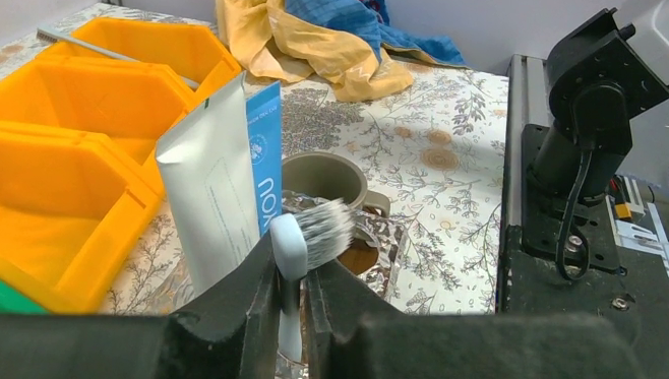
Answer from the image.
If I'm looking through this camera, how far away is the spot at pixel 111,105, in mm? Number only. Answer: 421
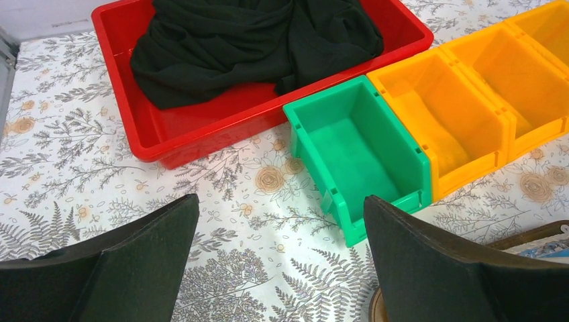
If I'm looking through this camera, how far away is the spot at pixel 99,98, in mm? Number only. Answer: 459
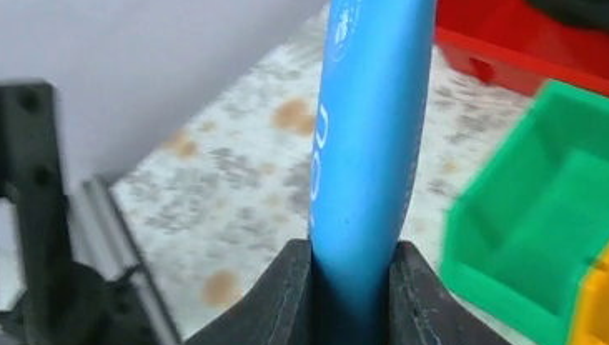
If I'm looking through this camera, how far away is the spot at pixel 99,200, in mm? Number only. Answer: 907
